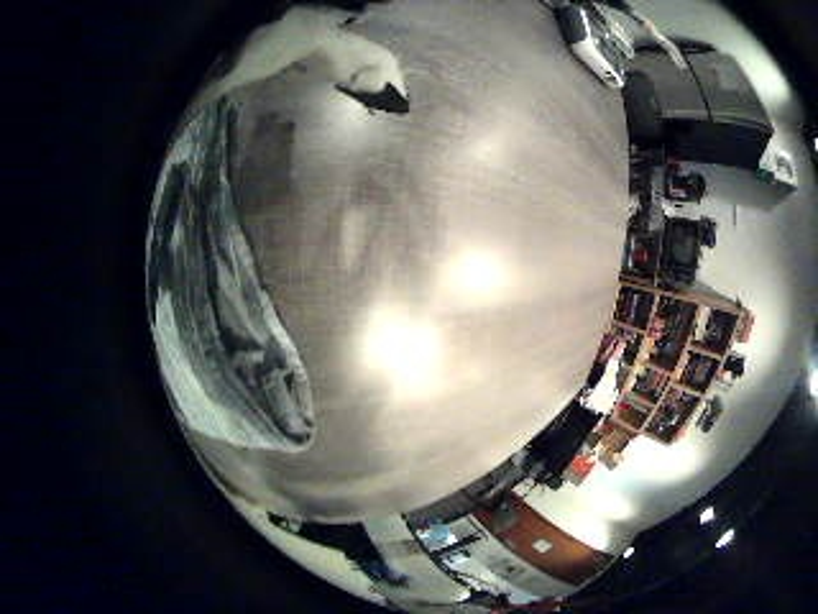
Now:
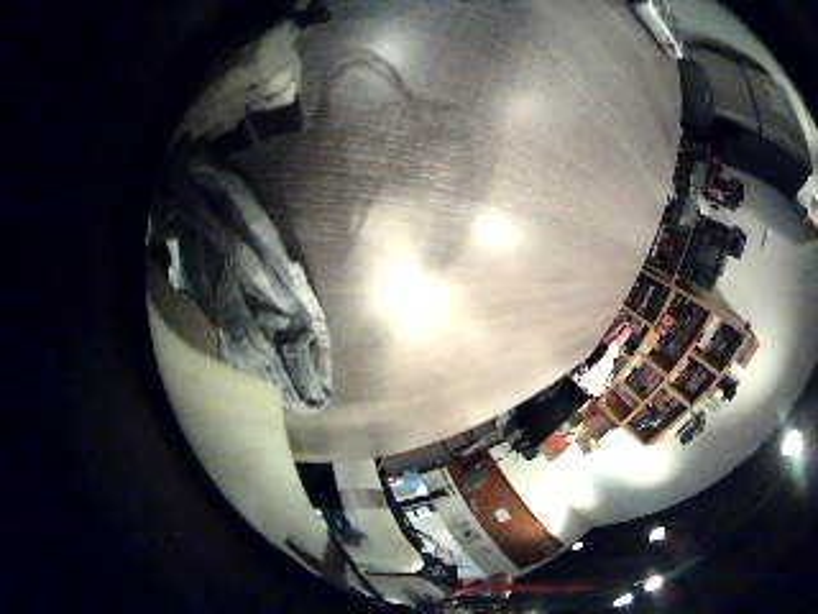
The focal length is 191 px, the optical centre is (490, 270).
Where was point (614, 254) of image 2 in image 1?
[579, 304]
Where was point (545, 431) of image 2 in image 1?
[565, 457]
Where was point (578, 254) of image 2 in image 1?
[543, 321]
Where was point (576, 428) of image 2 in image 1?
[596, 447]
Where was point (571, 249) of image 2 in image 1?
[535, 321]
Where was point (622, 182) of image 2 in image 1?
[573, 248]
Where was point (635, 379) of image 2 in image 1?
[642, 386]
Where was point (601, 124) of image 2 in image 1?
[545, 211]
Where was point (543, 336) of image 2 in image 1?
[528, 389]
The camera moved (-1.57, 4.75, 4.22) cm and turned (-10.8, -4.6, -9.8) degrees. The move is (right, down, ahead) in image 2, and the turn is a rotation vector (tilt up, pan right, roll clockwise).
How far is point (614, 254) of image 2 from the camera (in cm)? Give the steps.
Match in image 1: (579, 304)
Lens distortion: too large to triangulate
Depth ≈ 23.5 cm
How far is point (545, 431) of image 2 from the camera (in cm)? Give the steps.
Match in image 1: (565, 457)
Lens distortion: too large to triangulate
Depth ≈ 194.4 cm
